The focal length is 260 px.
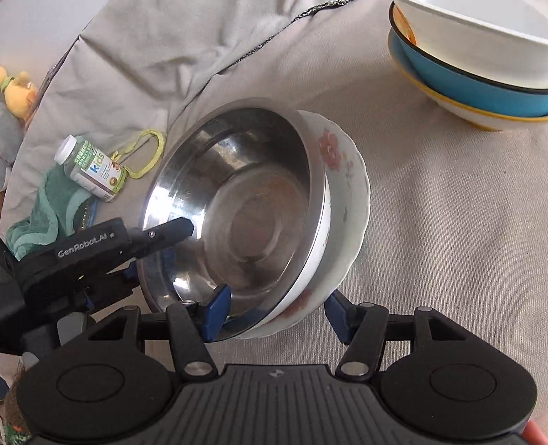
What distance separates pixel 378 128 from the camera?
0.203 metres

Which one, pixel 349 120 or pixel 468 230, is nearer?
pixel 468 230

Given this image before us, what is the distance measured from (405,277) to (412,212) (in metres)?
0.046

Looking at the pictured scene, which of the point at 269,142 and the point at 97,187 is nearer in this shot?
the point at 269,142

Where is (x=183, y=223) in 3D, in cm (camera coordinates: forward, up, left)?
(18.3, 0.0, 6.5)

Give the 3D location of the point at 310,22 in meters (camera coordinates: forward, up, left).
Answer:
(0.337, 0.322, -0.057)

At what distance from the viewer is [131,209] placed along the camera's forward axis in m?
0.432

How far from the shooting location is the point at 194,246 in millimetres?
192

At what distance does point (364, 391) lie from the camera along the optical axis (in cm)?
4.7

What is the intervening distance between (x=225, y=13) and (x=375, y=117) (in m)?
0.360

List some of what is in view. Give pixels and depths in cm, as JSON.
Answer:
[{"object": "blue bowl", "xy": [468, 84], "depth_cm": 9.6}, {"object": "white yellow-rimmed bowl", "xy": [465, 109], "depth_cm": 11.3}, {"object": "white floral-print ceramic dish", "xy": [344, 187], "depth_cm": 12.9}]

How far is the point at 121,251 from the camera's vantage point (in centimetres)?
15.7

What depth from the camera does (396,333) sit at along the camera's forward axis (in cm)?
8.3

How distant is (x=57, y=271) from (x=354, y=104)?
0.270m

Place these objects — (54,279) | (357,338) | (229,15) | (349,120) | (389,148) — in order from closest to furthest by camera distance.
(357,338) → (54,279) → (389,148) → (349,120) → (229,15)

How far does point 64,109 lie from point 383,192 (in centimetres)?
67.6

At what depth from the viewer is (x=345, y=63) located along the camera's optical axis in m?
0.253

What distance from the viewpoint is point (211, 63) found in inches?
16.92
